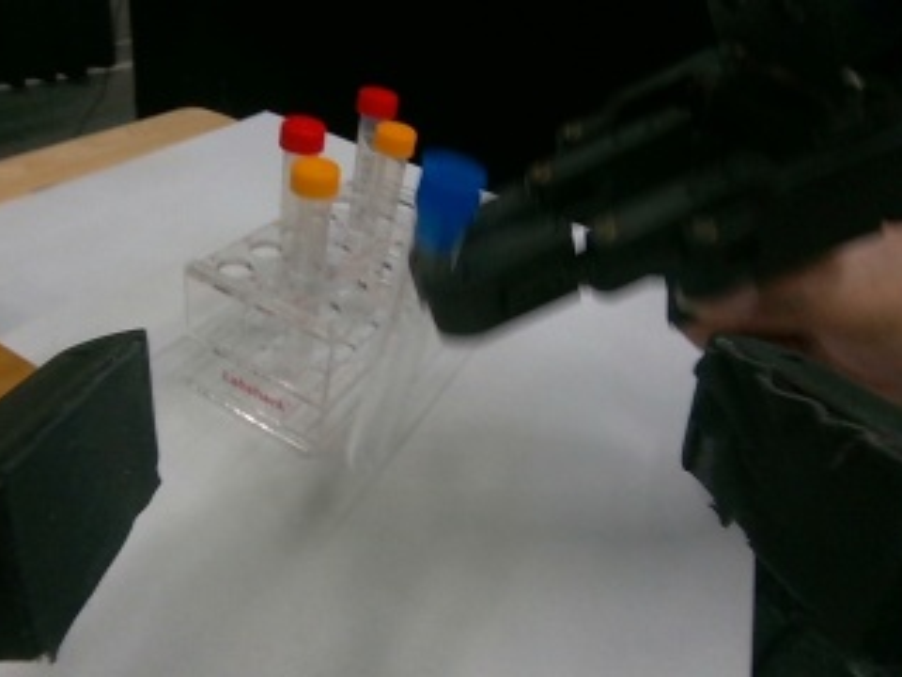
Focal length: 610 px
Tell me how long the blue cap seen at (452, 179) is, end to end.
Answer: around 2.6 centimetres
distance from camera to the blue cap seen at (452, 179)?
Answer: around 15.2 centimetres
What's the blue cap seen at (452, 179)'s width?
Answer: around 1.5 centimetres
